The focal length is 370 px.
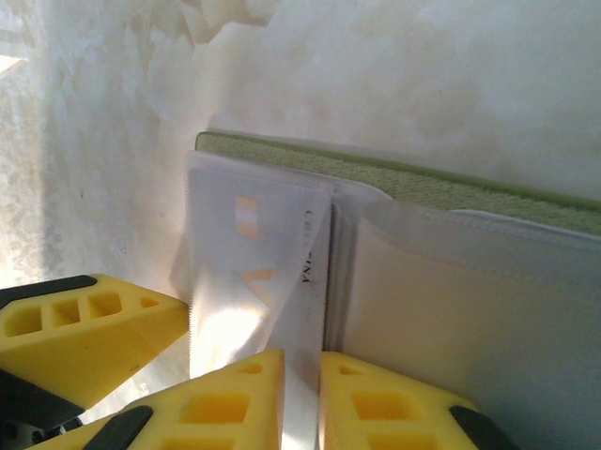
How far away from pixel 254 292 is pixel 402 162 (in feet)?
0.178

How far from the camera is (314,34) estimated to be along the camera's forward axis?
3.37 inches

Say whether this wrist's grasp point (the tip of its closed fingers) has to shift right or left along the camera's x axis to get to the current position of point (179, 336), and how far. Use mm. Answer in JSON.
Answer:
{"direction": "left", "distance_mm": 48}

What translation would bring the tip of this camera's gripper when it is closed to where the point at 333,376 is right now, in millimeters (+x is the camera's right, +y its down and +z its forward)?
(6, -5, -19)

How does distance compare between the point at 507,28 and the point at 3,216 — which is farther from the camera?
the point at 3,216

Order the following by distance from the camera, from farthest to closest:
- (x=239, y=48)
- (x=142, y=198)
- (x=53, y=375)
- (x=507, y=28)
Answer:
1. (x=142, y=198)
2. (x=53, y=375)
3. (x=239, y=48)
4. (x=507, y=28)

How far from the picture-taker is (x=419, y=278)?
0.074 m

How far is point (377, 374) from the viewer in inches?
2.98

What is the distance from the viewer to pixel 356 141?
8.2cm

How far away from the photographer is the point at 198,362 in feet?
0.434

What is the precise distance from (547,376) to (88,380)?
0.477 ft

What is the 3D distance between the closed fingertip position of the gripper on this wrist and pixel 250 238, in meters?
0.037

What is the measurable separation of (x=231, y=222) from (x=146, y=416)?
5.7 cm

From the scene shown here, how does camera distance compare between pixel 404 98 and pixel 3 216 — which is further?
pixel 3 216

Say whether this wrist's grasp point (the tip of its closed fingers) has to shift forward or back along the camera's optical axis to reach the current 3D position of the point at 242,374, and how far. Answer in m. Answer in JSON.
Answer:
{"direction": "back", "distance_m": 0.018}

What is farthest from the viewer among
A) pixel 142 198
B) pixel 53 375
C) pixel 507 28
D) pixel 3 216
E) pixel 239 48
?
pixel 3 216

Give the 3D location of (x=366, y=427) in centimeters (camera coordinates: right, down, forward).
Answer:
(1.0, 3.1, 5.8)

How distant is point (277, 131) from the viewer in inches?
3.88

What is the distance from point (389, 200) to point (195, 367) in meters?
0.099

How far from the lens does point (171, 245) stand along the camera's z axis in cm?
14.8

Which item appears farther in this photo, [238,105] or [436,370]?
[238,105]

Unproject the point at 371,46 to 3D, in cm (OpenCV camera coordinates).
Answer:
(1.5, -3.8, 7.6)

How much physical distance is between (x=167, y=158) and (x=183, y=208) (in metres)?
0.020

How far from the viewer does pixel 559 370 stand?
0.060 meters

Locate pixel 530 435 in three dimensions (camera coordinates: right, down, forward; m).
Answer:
(0.041, 0.037, 0.065)

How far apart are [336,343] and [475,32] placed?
0.071 meters

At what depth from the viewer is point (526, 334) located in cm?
6.3
